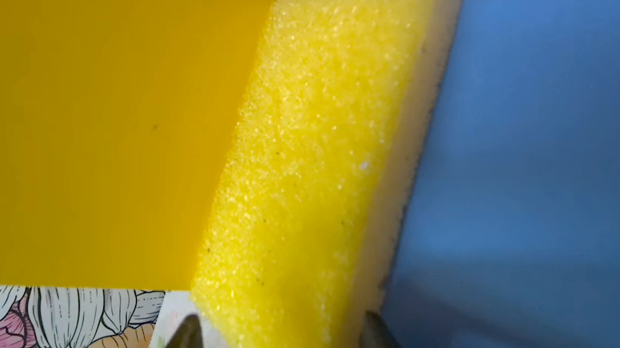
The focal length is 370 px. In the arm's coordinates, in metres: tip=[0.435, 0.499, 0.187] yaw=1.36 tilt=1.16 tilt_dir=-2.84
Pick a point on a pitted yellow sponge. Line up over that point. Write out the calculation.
Pitted yellow sponge: at (299, 242)
Where the gripper would land: (300, 332)
Gap right in the image ≈ 0.000 m
Gap up in the image ≈ 0.022 m
Image right, in the arm's axes = (cos(yaw), sin(yaw)) = (cos(1.36), sin(1.36)) = (0.209, 0.978)
Image up, in the arm's axes = (-sin(yaw), cos(yaw)) = (-0.978, 0.209)
Move = gap right · image right + gap up · image up = 0.000 · (0.209, 0.978) + 0.022 · (-0.978, 0.209) = (-0.022, 0.005) m
Goal = tip + move = (0.435, 0.499) + (-0.022, 0.005) = (0.413, 0.504) m
Distance to move = √((-0.022)² + 0.005²) = 0.023 m
Lined up before the move (within 0.02 m)? 0.023 ≥ 0.02, so no
